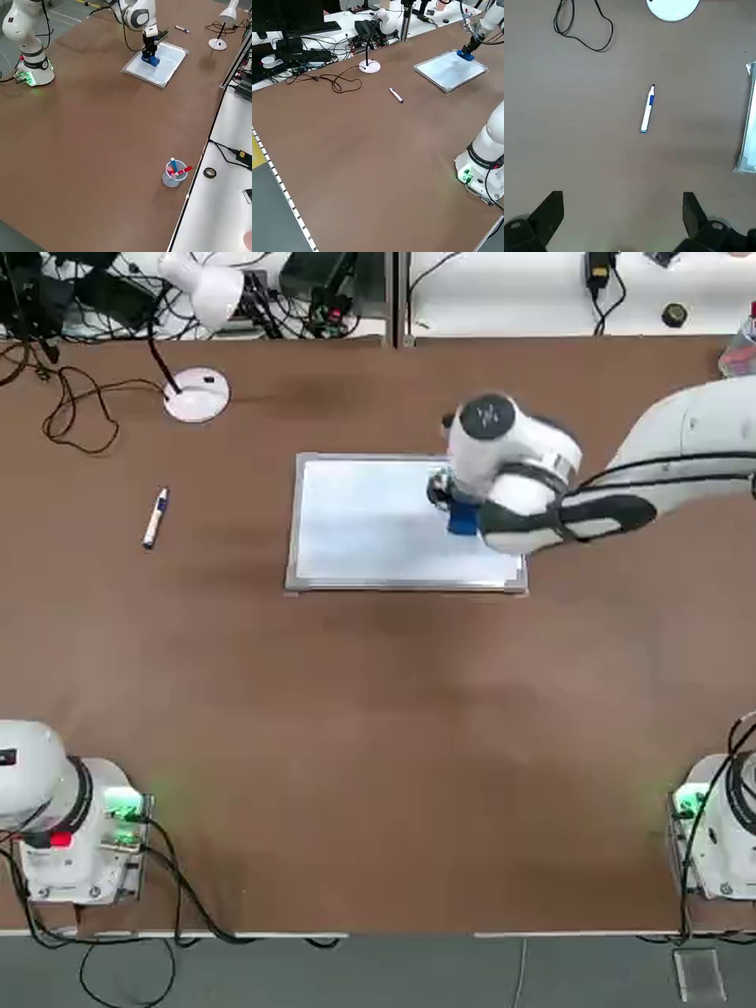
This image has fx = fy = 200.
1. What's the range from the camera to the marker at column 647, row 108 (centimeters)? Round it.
56
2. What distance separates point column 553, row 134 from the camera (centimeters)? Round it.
60
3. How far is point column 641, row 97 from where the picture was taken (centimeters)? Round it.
57
